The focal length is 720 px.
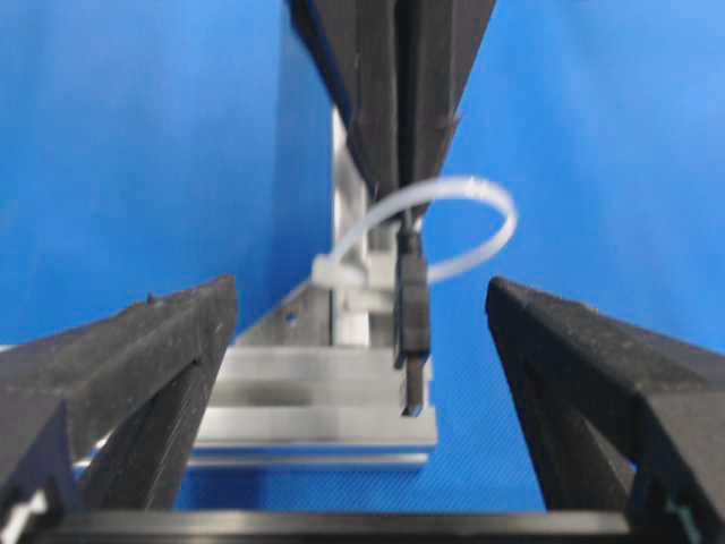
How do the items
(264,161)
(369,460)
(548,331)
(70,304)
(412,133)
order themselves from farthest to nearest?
(264,161) → (70,304) → (369,460) → (412,133) → (548,331)

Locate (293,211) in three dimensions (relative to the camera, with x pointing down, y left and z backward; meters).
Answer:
(-0.020, 0.021, -0.264)

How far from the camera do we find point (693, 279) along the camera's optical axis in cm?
25.8

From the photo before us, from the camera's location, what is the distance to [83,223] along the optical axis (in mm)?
255

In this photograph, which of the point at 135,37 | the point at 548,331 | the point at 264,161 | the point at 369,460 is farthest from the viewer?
the point at 135,37

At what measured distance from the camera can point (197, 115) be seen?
0.935ft

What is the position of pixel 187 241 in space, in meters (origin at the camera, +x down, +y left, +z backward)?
(-0.009, 0.057, -0.254)

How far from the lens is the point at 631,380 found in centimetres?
8.7

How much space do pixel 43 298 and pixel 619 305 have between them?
7.70 inches

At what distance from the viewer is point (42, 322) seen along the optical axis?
234 millimetres

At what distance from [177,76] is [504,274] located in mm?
155

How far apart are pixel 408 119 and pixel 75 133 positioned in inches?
6.02

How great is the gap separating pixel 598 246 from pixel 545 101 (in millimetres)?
73

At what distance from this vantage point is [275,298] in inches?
9.61

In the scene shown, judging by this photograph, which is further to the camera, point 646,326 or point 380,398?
point 646,326

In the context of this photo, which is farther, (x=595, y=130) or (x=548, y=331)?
(x=595, y=130)

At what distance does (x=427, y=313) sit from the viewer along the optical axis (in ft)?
0.553

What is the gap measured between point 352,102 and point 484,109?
13.6 centimetres

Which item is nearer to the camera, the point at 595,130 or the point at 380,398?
the point at 380,398

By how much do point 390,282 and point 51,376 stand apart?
0.135 meters

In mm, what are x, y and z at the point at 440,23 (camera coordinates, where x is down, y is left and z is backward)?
(-59, -22, -174)

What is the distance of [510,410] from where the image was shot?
227mm

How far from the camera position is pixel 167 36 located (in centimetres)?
30.7
